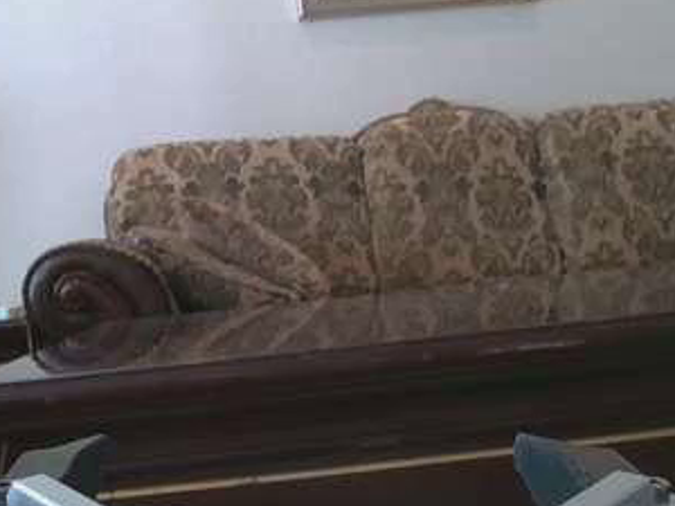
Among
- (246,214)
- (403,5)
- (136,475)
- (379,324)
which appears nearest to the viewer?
(136,475)

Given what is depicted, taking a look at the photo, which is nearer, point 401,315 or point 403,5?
point 401,315

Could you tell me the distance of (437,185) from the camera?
257.3 centimetres

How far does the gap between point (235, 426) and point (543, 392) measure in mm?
256

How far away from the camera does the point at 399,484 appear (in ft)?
2.425

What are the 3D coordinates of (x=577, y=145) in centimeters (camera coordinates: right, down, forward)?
(68.8, -31.2, 262.6)

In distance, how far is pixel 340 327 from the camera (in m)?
0.860

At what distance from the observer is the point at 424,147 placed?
8.545 ft

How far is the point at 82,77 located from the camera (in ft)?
9.070

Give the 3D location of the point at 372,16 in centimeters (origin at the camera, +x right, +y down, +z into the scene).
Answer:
(10.8, -76.1, 287.3)

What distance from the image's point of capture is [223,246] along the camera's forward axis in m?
2.060

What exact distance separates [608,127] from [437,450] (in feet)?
6.874

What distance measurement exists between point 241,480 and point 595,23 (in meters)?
2.581

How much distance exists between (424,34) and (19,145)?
134.5 cm

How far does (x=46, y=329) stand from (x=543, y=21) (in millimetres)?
1910

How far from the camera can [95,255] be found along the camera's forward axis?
1888 mm

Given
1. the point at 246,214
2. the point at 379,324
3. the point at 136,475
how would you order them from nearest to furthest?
the point at 136,475
the point at 379,324
the point at 246,214

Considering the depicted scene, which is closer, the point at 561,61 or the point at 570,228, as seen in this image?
the point at 570,228

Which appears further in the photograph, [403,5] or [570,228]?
[403,5]

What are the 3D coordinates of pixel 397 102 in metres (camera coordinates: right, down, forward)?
(0.186, -0.484, 2.877)

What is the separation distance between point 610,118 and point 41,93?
1.743m

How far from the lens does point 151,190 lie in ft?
8.150

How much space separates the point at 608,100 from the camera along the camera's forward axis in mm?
2951
